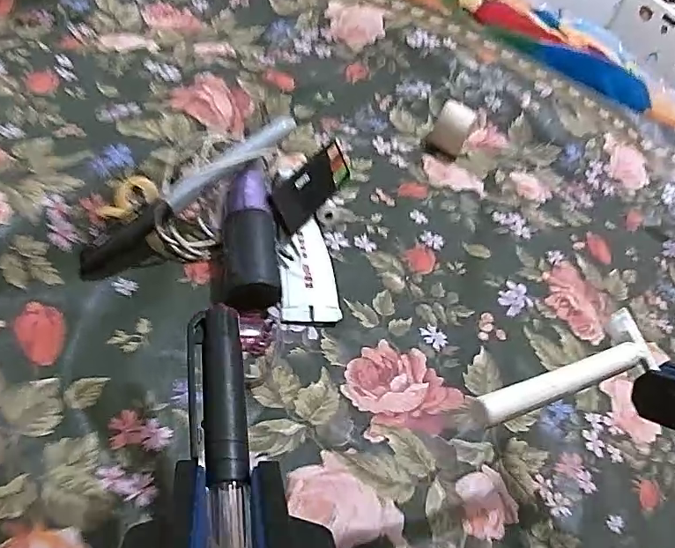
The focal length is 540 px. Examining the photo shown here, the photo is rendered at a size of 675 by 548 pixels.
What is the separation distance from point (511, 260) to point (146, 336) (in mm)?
227

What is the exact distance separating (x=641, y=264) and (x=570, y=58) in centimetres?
26.7

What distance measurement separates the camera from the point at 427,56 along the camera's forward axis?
0.444 meters

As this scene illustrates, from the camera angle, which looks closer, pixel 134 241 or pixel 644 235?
pixel 134 241

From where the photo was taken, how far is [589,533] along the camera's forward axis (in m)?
0.224

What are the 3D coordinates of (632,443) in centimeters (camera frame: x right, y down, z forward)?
(17.6, 8.9, 27.1)

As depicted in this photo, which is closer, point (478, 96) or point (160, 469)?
point (160, 469)

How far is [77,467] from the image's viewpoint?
0.177m

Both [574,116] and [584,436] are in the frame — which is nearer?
[584,436]

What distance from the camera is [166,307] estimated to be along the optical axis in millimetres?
236

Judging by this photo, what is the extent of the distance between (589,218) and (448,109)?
145mm

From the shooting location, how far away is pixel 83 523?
16.7 cm

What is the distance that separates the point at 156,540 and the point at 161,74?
1.134 feet

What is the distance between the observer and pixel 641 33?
57.64 inches

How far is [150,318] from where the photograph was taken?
0.753 feet

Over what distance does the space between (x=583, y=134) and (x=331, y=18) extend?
9.70 inches

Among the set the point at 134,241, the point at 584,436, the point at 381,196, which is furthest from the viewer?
the point at 381,196

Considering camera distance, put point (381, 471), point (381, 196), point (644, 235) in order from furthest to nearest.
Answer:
point (644, 235) → point (381, 196) → point (381, 471)

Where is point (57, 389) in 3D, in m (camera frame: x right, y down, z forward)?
(-0.111, 0.045, 0.191)

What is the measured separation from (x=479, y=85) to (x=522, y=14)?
0.537 metres

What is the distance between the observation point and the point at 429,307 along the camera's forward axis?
28.8 cm

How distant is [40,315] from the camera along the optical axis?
7.97 inches

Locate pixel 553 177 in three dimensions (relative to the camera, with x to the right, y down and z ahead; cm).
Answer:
(18.4, -8.4, 42.9)
